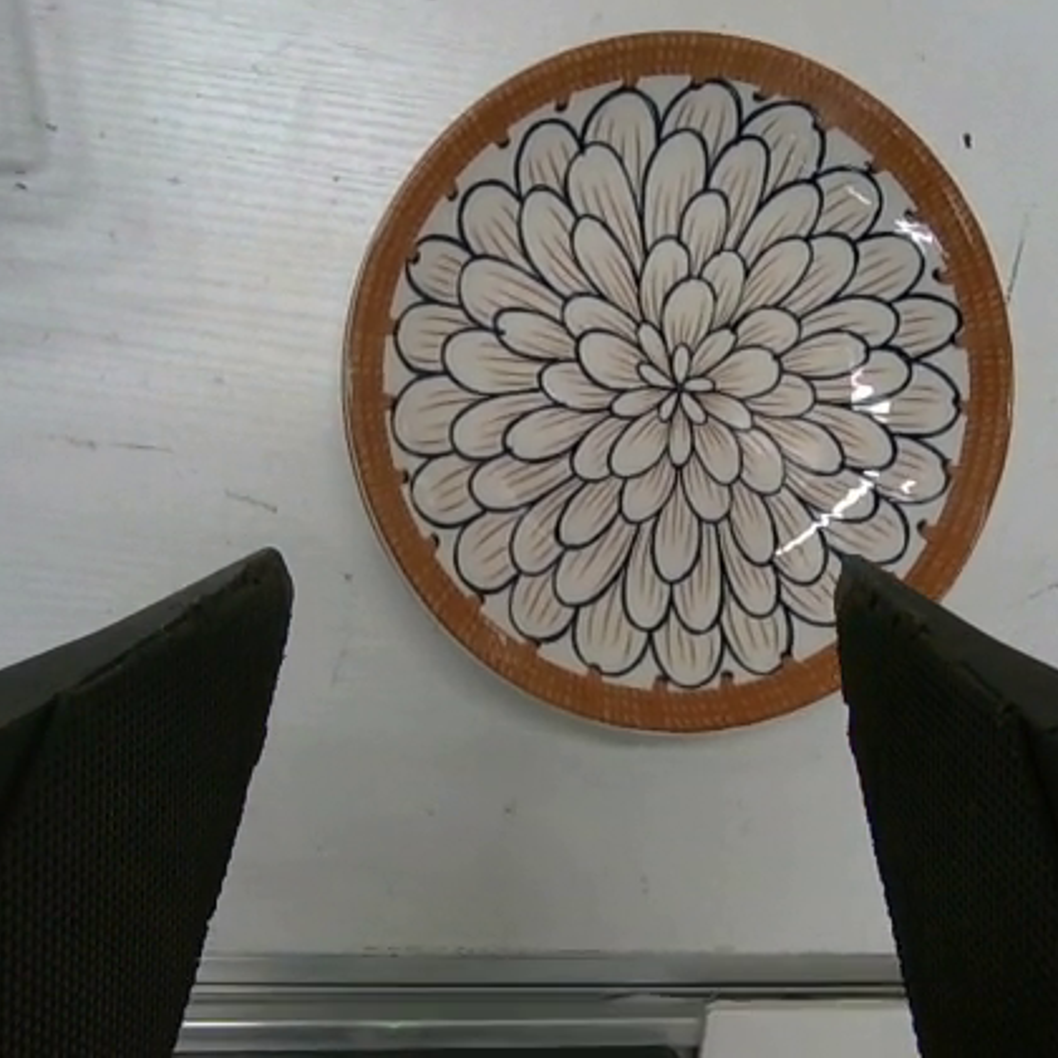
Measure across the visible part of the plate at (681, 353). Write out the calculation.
Actual span ≈ 20.4 cm
Opposite edges: (420, 599), (931, 157)
Apparent span = √((931 - 420)² + (599 - 157)²) = 676 px
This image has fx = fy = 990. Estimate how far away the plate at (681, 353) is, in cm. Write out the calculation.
Depth = focal length · actual span / apparent span = 990 · 20.4 / 676 = 29.9 cm
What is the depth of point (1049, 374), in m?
0.37
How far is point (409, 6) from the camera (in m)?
0.31
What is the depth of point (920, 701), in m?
0.11
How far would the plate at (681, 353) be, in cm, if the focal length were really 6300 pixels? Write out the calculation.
Depth = focal length · actual span / apparent span = 6300 · 20.4 / 676 = 190.1 cm
